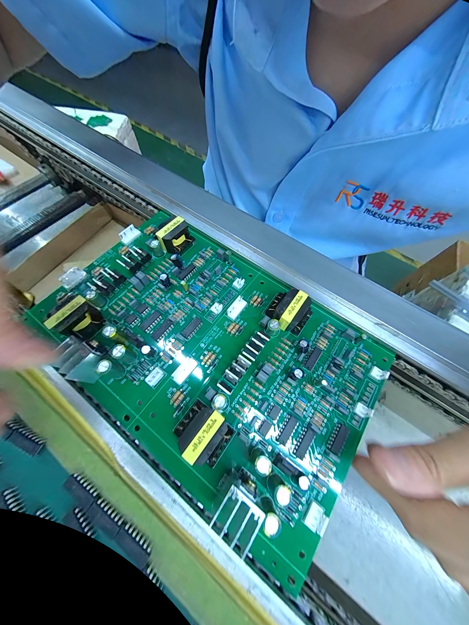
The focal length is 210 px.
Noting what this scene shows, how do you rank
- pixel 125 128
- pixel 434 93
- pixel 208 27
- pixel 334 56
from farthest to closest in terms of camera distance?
pixel 125 128, pixel 208 27, pixel 334 56, pixel 434 93

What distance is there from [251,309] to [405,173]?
153 mm

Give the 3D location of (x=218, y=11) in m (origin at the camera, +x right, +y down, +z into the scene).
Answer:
(-0.011, -0.206, 0.142)

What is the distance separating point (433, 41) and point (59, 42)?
0.244m

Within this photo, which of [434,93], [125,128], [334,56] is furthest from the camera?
[125,128]

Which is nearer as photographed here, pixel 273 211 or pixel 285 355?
pixel 285 355

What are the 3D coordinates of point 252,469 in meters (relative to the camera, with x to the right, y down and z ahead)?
(0.011, 0.100, 0.132)

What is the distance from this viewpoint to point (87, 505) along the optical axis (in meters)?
0.107

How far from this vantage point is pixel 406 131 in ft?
0.384

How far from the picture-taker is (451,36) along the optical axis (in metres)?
0.100

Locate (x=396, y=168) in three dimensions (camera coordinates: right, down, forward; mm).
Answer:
(123, -110, 157)

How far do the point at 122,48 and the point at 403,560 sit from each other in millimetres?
513

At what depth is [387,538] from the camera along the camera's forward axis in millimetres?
199

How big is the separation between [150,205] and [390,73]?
0.711ft

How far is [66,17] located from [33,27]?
0.086 feet

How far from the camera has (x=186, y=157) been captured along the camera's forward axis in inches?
65.32

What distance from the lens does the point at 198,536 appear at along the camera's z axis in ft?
0.374

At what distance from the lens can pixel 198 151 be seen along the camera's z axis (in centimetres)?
166.6

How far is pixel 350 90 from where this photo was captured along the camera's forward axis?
137mm

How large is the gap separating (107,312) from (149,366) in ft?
0.201

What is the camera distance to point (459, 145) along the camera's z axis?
5.29 inches

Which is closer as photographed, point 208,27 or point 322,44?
point 322,44

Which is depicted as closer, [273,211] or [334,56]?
[334,56]
